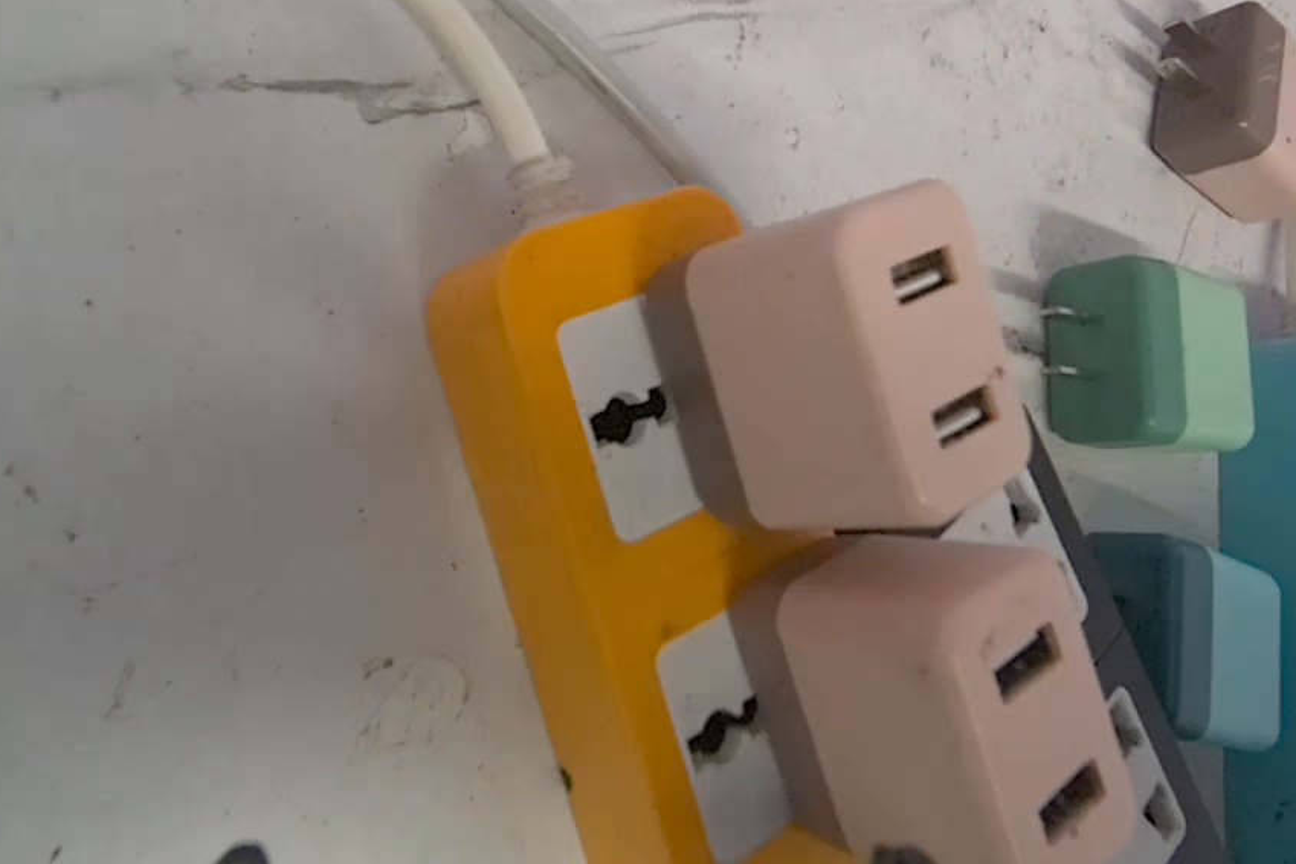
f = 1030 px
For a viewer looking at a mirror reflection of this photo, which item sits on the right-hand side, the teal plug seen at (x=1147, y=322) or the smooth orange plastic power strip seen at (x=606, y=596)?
The smooth orange plastic power strip.
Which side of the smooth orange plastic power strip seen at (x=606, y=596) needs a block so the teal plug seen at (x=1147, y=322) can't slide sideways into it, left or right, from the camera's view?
Right.
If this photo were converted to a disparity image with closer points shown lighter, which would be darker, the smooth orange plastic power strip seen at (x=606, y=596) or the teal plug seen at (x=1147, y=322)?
The teal plug.
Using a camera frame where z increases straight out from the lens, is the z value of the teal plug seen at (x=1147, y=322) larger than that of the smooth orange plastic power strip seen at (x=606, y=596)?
Yes.
